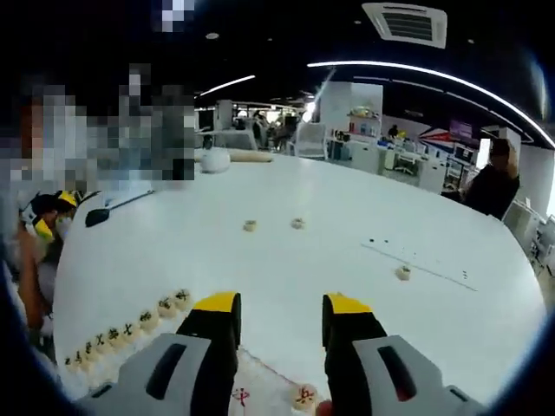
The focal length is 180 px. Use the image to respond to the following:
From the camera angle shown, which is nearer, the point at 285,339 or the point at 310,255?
the point at 285,339

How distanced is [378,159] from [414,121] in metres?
2.618

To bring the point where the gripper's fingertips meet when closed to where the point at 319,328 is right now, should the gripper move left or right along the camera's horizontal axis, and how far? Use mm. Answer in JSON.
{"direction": "right", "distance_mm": 33}

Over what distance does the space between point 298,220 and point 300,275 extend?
149 mm

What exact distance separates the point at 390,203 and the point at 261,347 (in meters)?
0.526

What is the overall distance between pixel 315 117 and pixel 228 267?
4923 millimetres

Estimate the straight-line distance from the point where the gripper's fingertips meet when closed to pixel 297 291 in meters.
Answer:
0.114

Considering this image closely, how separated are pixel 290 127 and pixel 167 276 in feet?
15.551

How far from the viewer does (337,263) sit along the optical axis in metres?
0.278

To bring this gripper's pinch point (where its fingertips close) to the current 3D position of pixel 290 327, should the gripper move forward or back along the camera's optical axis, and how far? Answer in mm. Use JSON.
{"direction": "forward", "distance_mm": 51}

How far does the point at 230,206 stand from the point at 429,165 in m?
2.895

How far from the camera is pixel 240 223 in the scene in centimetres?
38.2

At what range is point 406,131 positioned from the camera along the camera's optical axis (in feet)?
12.189

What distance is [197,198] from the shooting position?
0.495 metres

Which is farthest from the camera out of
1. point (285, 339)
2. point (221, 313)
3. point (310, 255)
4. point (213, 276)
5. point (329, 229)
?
point (329, 229)

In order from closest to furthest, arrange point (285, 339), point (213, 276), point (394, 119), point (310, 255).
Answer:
point (285, 339)
point (213, 276)
point (310, 255)
point (394, 119)

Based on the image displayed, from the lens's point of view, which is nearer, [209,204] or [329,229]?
[329,229]

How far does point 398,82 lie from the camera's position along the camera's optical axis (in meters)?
3.280

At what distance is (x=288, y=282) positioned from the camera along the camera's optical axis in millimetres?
241

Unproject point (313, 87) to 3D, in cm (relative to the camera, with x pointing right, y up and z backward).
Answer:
(88.7, 332.4, -408.8)

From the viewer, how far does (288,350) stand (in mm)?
151

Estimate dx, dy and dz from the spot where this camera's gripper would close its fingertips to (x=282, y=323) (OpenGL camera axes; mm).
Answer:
(-9, -76, -55)

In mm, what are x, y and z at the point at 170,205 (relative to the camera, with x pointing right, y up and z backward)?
(-311, 12, -451)

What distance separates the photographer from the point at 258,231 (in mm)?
355

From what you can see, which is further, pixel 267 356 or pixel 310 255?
pixel 310 255

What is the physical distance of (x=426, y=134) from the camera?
3431 millimetres

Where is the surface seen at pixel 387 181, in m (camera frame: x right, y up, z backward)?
(0.471, 0.126, -0.706)
